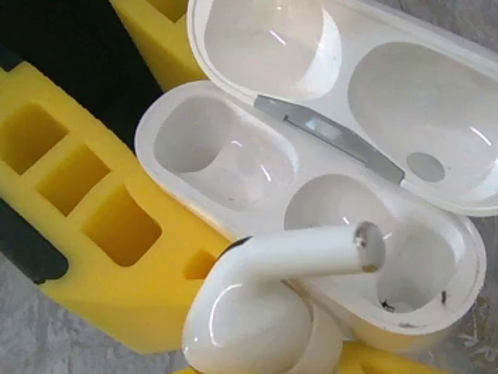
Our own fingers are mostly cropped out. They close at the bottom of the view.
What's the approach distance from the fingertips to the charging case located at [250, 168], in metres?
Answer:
About 0.005 m.
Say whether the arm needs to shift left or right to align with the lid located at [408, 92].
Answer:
Right.
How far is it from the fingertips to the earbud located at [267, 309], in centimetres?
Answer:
About 2.9 cm.
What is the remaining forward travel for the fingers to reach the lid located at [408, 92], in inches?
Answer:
About 0.4 in.
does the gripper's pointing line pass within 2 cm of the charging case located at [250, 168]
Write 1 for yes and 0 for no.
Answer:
0
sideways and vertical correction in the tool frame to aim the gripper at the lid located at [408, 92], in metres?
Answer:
0.016 m to the right, 0.046 m up.
